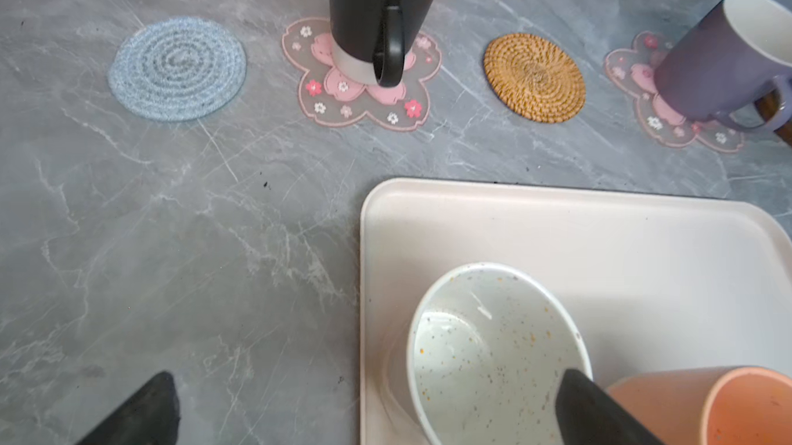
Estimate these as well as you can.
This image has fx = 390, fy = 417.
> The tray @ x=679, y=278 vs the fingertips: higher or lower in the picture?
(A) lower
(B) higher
B
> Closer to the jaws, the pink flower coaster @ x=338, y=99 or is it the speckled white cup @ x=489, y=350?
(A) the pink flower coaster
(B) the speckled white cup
B
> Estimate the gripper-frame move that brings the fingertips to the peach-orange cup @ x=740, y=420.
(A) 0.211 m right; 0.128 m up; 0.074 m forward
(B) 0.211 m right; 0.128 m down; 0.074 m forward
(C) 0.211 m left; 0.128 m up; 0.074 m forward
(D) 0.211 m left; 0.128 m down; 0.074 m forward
B
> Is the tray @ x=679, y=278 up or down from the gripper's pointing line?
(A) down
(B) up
A
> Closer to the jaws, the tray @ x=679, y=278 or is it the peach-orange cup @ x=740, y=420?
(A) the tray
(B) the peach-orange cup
B
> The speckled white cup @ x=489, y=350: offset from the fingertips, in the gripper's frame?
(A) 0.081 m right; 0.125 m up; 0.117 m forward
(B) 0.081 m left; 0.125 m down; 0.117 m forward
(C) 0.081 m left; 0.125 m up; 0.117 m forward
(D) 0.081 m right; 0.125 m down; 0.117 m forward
D
